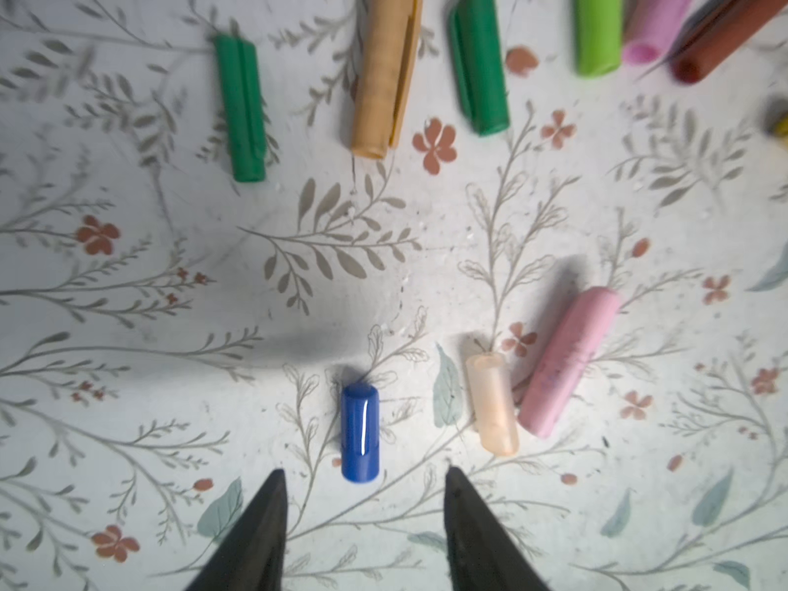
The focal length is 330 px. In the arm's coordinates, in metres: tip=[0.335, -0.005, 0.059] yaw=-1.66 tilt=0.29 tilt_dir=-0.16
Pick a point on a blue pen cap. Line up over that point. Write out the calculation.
Blue pen cap: at (360, 432)
Where the gripper would land: (358, 423)
Gap right in the picture: about 0.000 m
Gap up in the picture: about -0.004 m
Picture right, in the arm's axes = (cos(yaw), sin(yaw)) = (cos(-1.66), sin(-1.66)) = (-0.089, -0.996)
Picture up, in the arm's axes = (-sin(yaw), cos(yaw)) = (0.996, -0.089)
Move = gap right * picture right + gap up * picture up = 0.000 * (-0.089, -0.996) + (-0.004) * (0.996, -0.089) = (-0.004, 0.000) m
Target = tip + move = (0.335, -0.005) + (-0.004, 0.000) = (0.331, -0.005) m
Distance to move = sqrt((-0.004)^2 + 0.000^2) = 0.004 m
Already lined up (within 0.02 m)? 0.004 < 0.02, so yes
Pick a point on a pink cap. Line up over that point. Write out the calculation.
Pink cap: at (566, 360)
Where the gripper would land: (358, 423)
Gap right in the picture: about 0.077 m
Gap up in the picture: about 0.023 m
Picture right, in the arm's axes = (cos(yaw), sin(yaw)) = (cos(-1.66), sin(-1.66)) = (-0.089, -0.996)
Picture up, in the arm's axes = (-sin(yaw), cos(yaw)) = (0.996, -0.089)
Move = gap right * picture right + gap up * picture up = 0.077 * (-0.089, -0.996) + 0.023 * (0.996, -0.089) = (0.016, -0.079) m
Target = tip + move = (0.335, -0.005) + (0.016, -0.079) = (0.351, -0.084) m
Distance to move = sqrt(0.016^2 + (-0.079)^2) = 0.081 m
Already lined up (within 0.02 m)? 0.081 >= 0.02, so no
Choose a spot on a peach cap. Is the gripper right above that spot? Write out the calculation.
Peach cap: at (492, 404)
Where the gripper would land: (358, 423)
Gap right in the picture: about 0.053 m
Gap up in the picture: about 0.005 m
Picture right, in the arm's axes = (cos(yaw), sin(yaw)) = (cos(-1.66), sin(-1.66)) = (-0.089, -0.996)
Picture up, in the arm's axes = (-sin(yaw), cos(yaw)) = (0.996, -0.089)
Move = gap right * picture right + gap up * picture up = 0.053 * (-0.089, -0.996) + 0.005 * (0.996, -0.089) = (0.000, -0.053) m
Target = tip + move = (0.335, -0.005) + (0.000, -0.053) = (0.335, -0.058) m
Distance to move = sqrt(0.000^2 + (-0.053)^2) = 0.053 m
Lined up (within 0.02 m)? 0.053 >= 0.02, so no
